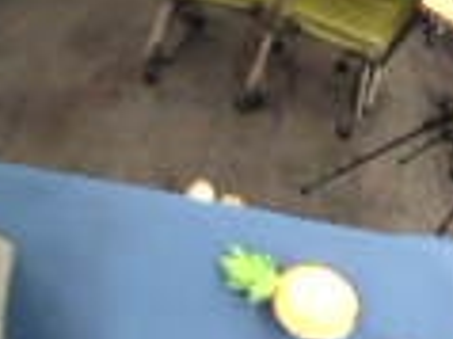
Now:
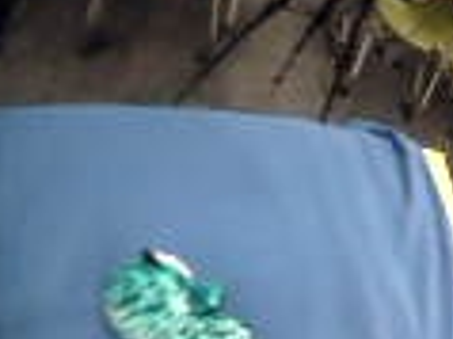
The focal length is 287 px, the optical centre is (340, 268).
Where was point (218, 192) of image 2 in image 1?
[434, 306]
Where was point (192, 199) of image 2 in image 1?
[421, 310]
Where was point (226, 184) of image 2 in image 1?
[438, 301]
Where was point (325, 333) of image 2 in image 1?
out of view
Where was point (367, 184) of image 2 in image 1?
out of view
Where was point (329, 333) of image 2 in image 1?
out of view
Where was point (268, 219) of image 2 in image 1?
out of view
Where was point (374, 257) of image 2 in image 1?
out of view
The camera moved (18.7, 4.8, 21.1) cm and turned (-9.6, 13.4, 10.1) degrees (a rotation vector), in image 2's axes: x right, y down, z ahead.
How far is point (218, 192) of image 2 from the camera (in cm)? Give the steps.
Match in image 1: (434, 306)
Lens distortion: too large to triangulate
Depth by eye: about 30.4 cm
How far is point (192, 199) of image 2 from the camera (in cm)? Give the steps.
Match in image 1: (421, 310)
Lens distortion: too large to triangulate
Depth by eye: about 28.6 cm
